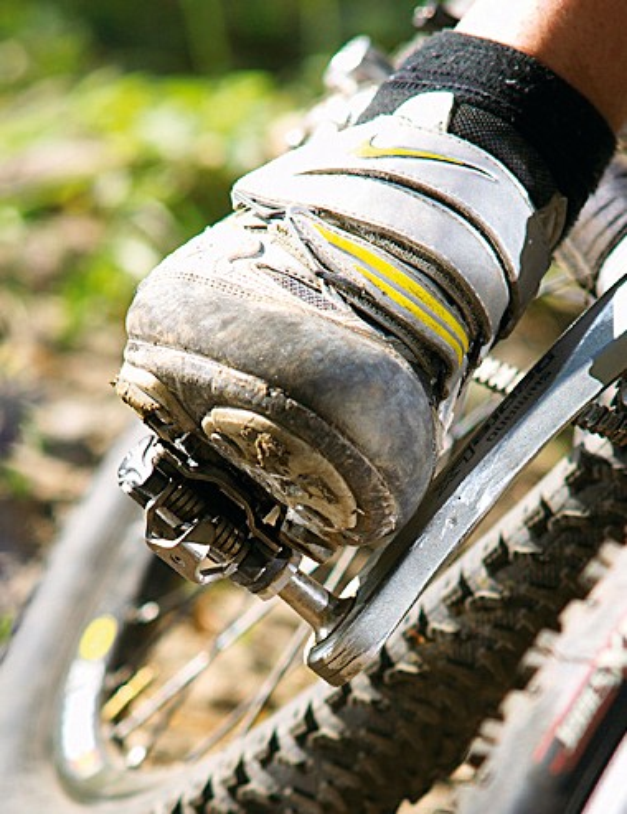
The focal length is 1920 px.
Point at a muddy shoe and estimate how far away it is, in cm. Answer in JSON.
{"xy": [339, 317], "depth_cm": 64.6}
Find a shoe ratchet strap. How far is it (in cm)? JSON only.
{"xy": [411, 229], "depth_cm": 66.0}
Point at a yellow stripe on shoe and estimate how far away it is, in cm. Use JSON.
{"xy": [403, 292], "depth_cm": 65.2}
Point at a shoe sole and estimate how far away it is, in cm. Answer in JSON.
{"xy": [268, 447], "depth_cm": 62.5}
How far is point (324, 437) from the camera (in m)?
0.623
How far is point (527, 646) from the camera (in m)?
0.775
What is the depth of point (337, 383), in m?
0.625
